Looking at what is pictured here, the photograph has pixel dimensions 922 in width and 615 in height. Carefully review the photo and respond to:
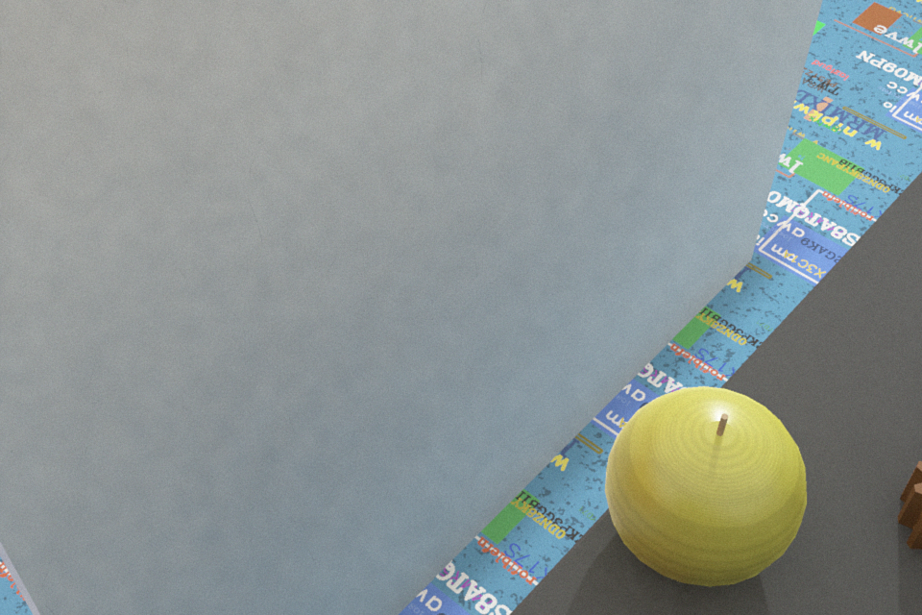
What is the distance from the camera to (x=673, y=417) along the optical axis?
43.8 cm

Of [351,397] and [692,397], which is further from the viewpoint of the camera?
[351,397]

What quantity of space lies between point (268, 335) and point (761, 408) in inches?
19.64

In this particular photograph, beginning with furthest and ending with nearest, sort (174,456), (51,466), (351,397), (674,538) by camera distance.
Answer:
1. (351,397)
2. (174,456)
3. (51,466)
4. (674,538)

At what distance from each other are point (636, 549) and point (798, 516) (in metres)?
0.059

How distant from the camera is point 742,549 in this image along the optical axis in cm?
42.4

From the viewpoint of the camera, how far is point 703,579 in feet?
1.434

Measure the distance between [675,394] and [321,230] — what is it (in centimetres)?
45.3

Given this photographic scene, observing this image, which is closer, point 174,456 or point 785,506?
point 785,506

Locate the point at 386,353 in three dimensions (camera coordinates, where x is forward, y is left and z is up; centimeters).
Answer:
(103.3, 6.3, -3.9)

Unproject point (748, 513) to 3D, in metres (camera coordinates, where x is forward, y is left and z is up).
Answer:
(0.421, -0.099, -0.071)

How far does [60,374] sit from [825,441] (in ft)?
1.465

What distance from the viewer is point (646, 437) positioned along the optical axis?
0.438 metres

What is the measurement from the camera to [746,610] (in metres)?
0.460

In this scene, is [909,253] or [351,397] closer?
[909,253]

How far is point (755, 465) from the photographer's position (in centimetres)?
42.5

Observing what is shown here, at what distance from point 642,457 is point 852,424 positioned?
0.130 m

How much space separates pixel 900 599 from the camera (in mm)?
464

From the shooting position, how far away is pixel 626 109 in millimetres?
1151

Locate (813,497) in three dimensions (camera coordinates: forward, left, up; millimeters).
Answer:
(493, -143, -77)

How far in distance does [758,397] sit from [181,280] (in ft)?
1.290

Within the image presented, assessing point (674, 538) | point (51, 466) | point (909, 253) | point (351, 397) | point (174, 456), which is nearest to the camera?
point (674, 538)

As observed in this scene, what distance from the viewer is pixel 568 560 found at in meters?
0.473
